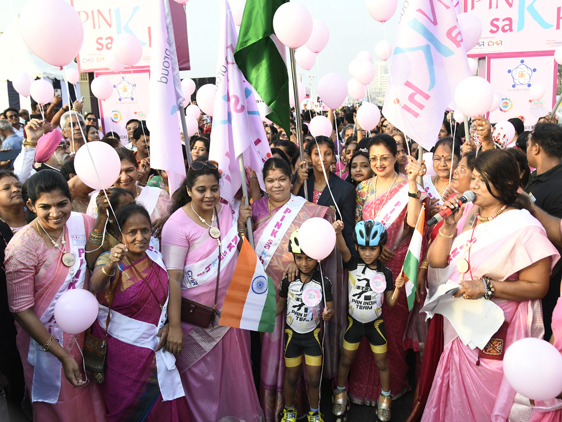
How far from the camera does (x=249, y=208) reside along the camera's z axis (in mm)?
3242

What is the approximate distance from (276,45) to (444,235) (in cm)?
191

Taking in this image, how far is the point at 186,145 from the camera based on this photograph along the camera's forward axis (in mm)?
3668

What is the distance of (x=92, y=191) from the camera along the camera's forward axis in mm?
3596

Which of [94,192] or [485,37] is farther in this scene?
[485,37]

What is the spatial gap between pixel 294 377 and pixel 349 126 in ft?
19.9

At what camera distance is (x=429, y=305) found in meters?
2.67

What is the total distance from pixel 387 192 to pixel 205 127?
5.50 meters

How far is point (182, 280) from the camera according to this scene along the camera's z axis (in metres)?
2.93

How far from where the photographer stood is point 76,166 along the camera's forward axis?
2.55 meters

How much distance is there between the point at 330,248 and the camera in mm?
2611

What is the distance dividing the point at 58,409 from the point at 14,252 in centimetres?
95

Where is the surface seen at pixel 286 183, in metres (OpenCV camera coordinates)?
(0.04, -0.21, 3.21)

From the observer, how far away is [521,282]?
2316 millimetres

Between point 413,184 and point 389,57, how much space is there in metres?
5.01

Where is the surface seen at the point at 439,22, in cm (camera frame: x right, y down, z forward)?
(115, -137, 311)

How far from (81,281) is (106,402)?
30.7 inches

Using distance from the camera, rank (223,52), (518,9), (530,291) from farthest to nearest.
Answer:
(518,9) > (223,52) > (530,291)

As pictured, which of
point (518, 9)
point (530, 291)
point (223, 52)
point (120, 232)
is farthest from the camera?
point (518, 9)

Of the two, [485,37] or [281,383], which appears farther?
[485,37]

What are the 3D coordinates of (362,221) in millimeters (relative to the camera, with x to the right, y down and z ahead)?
(581, 75, 3055)

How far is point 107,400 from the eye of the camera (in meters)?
2.65

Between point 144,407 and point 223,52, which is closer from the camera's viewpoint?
point 144,407
